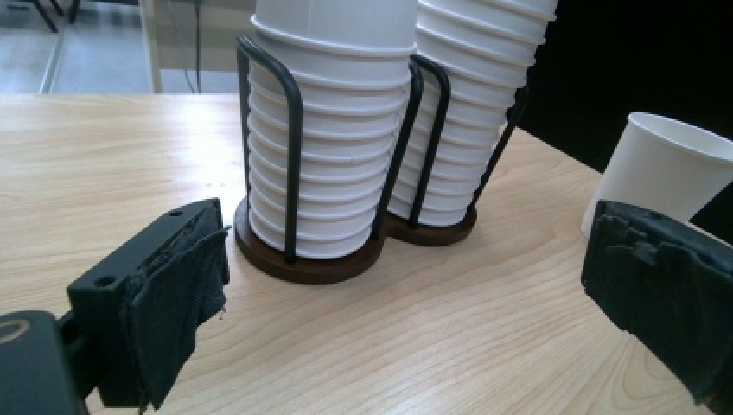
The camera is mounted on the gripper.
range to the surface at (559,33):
114.2 cm
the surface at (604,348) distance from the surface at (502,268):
8.1 cm
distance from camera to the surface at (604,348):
23.9 cm
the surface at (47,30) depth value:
245.9 cm
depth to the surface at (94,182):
27.7 cm
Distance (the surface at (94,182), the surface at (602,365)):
36.8 cm
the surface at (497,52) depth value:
22.1 cm
